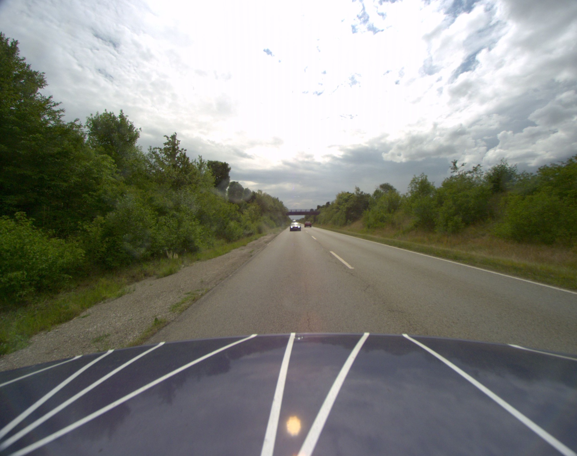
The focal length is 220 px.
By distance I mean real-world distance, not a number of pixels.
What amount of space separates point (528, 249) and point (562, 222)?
208cm

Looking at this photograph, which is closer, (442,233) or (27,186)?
(27,186)

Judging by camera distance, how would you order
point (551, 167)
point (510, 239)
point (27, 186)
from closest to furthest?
point (27, 186), point (510, 239), point (551, 167)

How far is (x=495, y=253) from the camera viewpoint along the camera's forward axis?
9305mm

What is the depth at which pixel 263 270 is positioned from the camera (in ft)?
25.0

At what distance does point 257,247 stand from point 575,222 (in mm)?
15278

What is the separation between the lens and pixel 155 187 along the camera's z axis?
12152 mm

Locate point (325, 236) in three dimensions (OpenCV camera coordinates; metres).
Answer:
(3.98, 0.86, 23.16)

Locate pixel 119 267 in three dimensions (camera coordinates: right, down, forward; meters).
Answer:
(-5.58, 1.29, 7.34)

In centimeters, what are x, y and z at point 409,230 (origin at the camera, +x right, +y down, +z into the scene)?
(1018, 19, 1817)

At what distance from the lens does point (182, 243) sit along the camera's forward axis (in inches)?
424

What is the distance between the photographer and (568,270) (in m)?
6.59

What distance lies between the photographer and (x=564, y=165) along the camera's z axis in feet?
32.5

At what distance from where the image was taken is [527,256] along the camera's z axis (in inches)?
320

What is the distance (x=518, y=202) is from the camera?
9.80 metres

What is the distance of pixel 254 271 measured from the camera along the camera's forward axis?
25.0 ft

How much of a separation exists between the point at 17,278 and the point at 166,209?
26.5 ft

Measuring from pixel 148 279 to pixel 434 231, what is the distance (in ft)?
56.3

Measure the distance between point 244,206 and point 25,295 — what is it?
35.8 m

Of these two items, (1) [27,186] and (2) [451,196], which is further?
(2) [451,196]

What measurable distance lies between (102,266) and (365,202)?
40.0 meters

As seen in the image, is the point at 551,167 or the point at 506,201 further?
the point at 506,201

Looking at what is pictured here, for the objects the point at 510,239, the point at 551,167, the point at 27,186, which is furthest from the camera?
the point at 551,167
